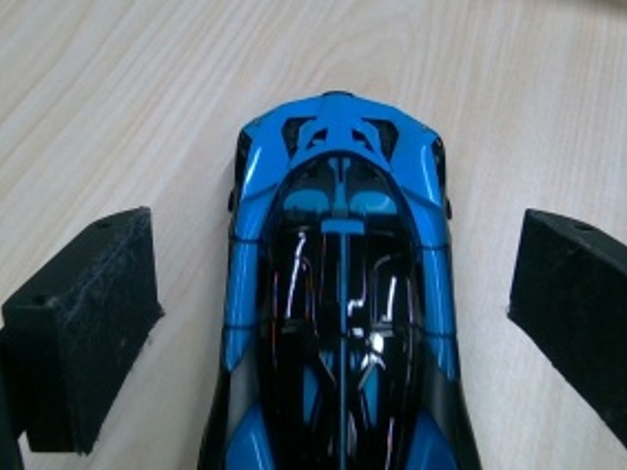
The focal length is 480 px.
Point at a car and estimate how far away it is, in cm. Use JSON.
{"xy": [340, 397], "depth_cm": 11.4}
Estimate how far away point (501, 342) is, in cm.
14.8
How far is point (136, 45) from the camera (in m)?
0.210
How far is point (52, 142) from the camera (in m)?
0.188
